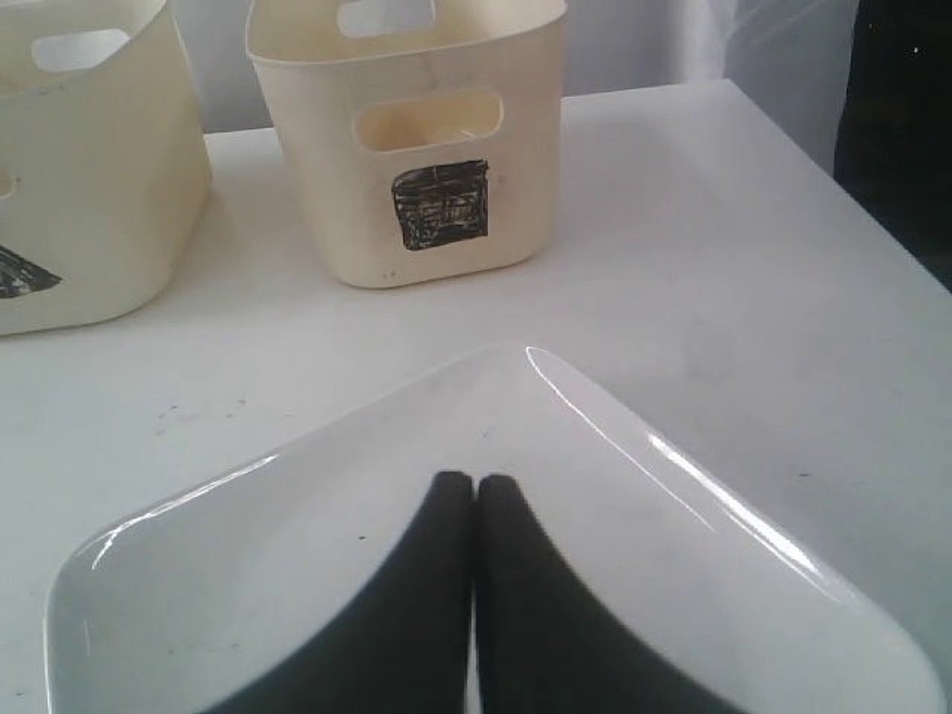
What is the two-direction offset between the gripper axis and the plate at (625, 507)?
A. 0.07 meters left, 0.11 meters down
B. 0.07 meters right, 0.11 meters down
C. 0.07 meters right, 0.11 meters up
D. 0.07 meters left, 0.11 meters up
B
